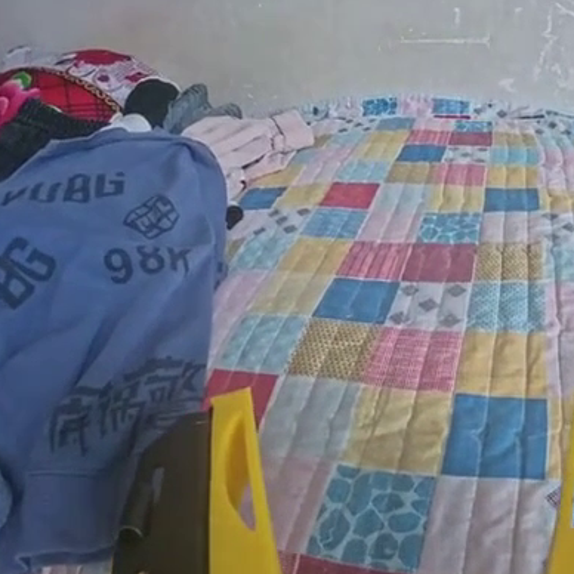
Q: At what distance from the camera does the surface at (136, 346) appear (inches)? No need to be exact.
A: 15 inches
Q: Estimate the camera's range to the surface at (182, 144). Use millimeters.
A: 609 millimeters
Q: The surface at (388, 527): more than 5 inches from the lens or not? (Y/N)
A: Y
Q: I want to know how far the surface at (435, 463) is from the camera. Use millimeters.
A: 247 millimeters
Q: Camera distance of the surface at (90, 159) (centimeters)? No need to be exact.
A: 58 centimeters
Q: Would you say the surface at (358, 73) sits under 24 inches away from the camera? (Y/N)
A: N
